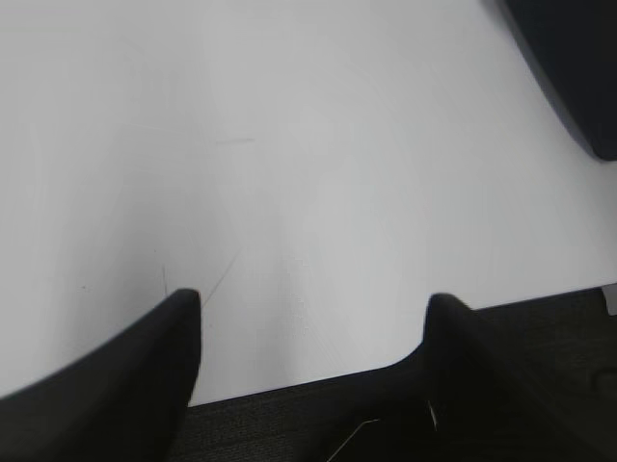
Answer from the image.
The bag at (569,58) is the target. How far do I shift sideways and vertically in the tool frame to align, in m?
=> It's 0.211 m to the right and 0.055 m up in the gripper's frame.
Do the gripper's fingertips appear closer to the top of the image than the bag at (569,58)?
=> No.
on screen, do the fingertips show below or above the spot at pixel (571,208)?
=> In the 2D image, the fingertips are below the spot at pixel (571,208).
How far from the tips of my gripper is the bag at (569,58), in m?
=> I estimate 0.386 m.
